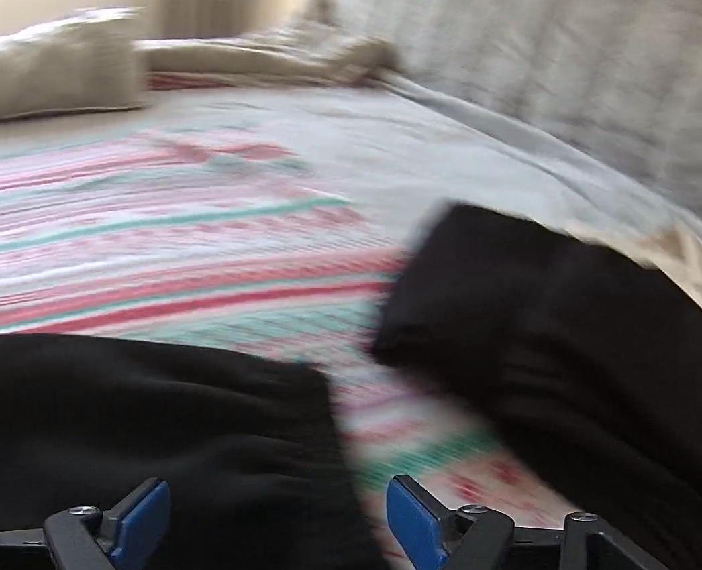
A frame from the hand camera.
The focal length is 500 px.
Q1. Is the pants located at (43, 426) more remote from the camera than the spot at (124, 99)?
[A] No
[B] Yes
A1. A

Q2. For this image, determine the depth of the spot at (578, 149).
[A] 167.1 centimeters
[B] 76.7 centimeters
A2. B

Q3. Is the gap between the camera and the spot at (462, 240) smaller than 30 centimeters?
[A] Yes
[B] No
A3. B

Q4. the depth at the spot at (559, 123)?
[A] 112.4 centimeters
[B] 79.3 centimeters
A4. B

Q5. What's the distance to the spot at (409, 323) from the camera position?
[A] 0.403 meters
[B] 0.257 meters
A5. B

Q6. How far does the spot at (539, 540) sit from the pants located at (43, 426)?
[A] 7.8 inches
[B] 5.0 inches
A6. A

